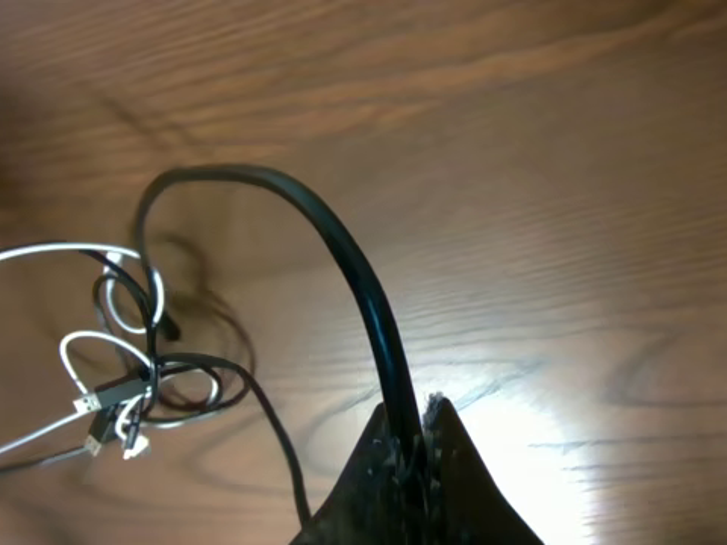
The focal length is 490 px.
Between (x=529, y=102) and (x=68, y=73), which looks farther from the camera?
(x=68, y=73)

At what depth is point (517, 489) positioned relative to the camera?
345mm

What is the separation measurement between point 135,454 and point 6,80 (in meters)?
0.308

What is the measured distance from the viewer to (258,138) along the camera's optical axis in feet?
1.146

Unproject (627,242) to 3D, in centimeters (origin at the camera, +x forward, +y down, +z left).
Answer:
(30.0, -1.9, -16.9)

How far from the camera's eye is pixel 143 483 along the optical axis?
16.69 inches

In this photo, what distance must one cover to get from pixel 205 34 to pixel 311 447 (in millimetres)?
309

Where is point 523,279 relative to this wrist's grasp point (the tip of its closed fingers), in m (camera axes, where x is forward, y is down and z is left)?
(0.225, -0.030, -0.100)

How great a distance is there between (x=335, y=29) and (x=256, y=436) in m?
0.303

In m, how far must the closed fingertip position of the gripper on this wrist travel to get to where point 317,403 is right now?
0.288

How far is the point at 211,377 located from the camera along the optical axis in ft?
1.282

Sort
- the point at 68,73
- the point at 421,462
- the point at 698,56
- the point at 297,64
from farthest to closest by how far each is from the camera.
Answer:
the point at 68,73 > the point at 297,64 > the point at 698,56 > the point at 421,462

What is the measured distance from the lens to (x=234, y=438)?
0.395 meters

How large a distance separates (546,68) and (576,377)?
0.202 metres

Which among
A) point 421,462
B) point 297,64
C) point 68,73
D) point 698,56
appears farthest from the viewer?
point 68,73

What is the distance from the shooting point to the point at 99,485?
1.428ft

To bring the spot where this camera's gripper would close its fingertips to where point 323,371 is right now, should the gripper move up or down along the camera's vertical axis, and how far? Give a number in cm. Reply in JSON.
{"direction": "down", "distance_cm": 3.9}

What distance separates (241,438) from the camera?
393 millimetres

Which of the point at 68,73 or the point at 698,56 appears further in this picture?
the point at 68,73

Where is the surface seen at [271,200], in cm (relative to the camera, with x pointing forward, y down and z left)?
(35.4, -5.1, 6.4)

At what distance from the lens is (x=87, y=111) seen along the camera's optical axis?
379 mm

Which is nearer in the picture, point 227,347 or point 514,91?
point 514,91

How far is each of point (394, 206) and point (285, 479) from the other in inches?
9.04

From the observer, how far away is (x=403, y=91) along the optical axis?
32.0 centimetres

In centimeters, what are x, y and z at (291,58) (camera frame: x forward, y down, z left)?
(33.4, -14.5, 4.8)

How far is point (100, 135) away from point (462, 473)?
0.397m

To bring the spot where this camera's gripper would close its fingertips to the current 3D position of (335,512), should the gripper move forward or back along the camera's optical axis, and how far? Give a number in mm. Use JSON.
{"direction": "back", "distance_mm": 35}
